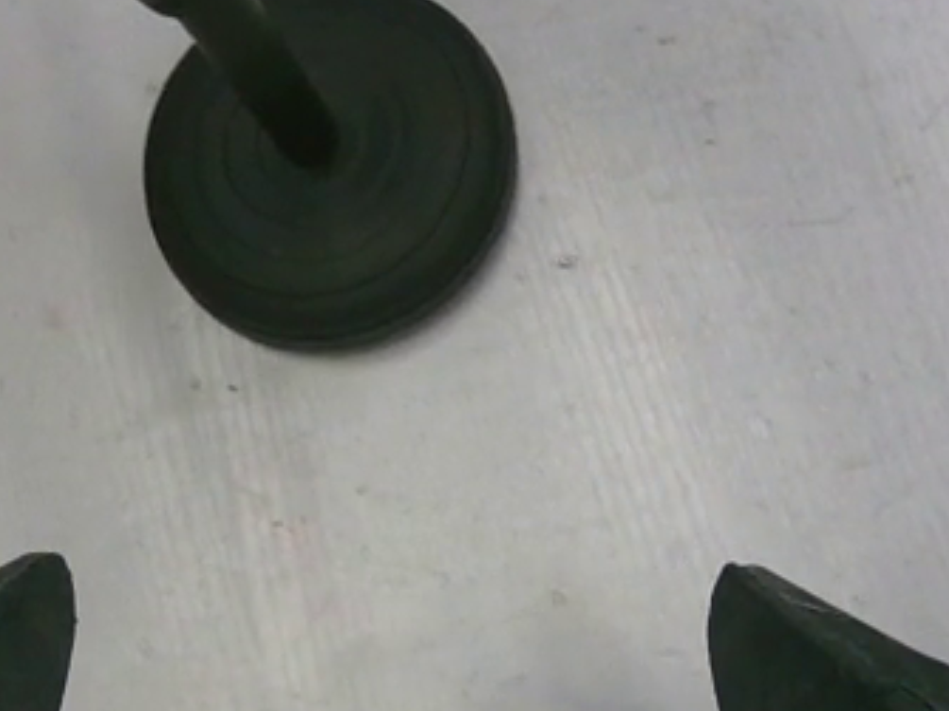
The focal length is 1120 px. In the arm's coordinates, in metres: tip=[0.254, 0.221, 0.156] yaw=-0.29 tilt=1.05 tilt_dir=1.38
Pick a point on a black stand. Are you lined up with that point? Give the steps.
Black stand: at (332, 148)
Going straight down, the gripper lands at: (497, 620)
Offset right in the picture ≈ -0.043 m
Offset up in the picture ≈ 0.132 m
Picture right, in the arm's axes = (cos(yaw), sin(yaw)) = (cos(-0.29), sin(-0.29)) = (0.958, -0.286)
Picture up, in the arm's axes = (-sin(yaw), cos(yaw)) = (0.286, 0.958)
Move = offset right · picture right + offset up · picture up = -0.043 · (0.958, -0.286) + 0.132 · (0.286, 0.958) = (-0.003, 0.139) m
New position = tip + move = (0.254, 0.221) + (-0.003, 0.139) = (0.251, 0.360) m
Distance to move = √((-0.003)² + 0.139²) = 0.139 m
Lined up (within 0.02 m)? 0.139 ≥ 0.02, so no
